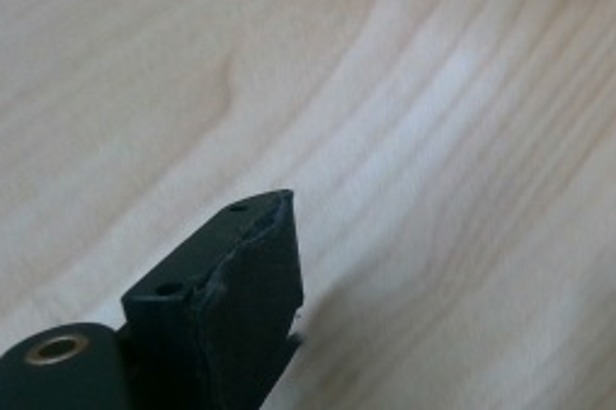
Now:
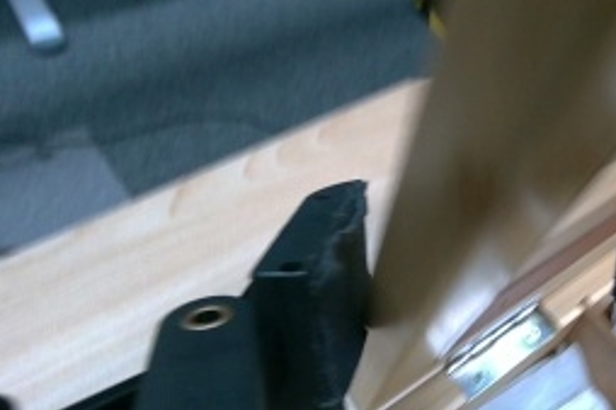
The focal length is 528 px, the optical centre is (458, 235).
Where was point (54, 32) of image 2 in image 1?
out of view
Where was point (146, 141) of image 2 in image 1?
out of view
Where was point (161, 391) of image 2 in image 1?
on the gripper
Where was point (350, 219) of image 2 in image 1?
on the gripper
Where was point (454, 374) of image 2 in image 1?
out of view
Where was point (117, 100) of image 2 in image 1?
out of view
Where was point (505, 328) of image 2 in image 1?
out of view
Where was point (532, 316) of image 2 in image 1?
out of view
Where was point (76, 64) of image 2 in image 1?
out of view
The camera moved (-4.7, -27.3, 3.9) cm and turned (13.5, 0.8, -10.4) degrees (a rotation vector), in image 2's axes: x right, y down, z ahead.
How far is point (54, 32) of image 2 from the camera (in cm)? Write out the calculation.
Same point in image 1: out of view, so can't triangulate
Depth ≈ 123.1 cm
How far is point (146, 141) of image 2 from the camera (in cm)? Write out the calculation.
Same point in image 1: out of view, so can't triangulate
Depth ≈ 112.8 cm
